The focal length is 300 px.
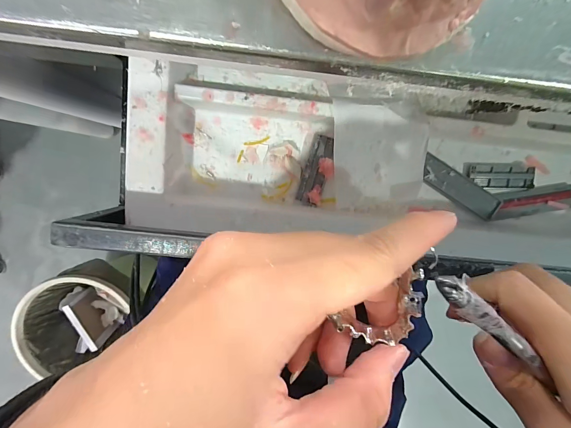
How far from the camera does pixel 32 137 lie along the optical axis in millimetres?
886

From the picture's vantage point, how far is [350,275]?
3.19 inches

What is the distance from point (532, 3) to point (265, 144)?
0.447 m

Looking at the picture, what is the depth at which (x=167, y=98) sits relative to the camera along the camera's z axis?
219mm

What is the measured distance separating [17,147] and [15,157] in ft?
0.108

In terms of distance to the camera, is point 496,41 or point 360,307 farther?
point 496,41

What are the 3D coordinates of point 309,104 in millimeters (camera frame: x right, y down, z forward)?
(19, -85, 229)

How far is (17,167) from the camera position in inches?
35.65

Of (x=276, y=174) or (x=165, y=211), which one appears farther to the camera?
(x=276, y=174)

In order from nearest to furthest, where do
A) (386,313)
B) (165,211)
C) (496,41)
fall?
(386,313) → (165,211) → (496,41)

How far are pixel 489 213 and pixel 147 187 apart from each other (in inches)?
11.62

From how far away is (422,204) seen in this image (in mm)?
272

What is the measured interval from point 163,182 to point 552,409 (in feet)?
0.835

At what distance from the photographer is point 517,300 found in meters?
0.137

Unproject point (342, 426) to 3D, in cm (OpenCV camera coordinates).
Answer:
(1.7, 6.5, 9.0)

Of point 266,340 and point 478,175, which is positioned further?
point 478,175

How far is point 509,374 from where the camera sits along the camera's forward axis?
0.453 feet

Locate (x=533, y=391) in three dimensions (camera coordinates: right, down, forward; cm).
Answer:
(11.0, 7.9, 13.1)

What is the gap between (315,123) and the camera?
0.258 metres

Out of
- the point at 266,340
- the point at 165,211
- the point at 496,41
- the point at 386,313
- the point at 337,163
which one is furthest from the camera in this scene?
the point at 496,41

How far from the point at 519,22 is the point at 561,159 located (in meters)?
0.274

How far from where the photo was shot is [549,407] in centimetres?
12.6

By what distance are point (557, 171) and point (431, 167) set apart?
0.411 feet
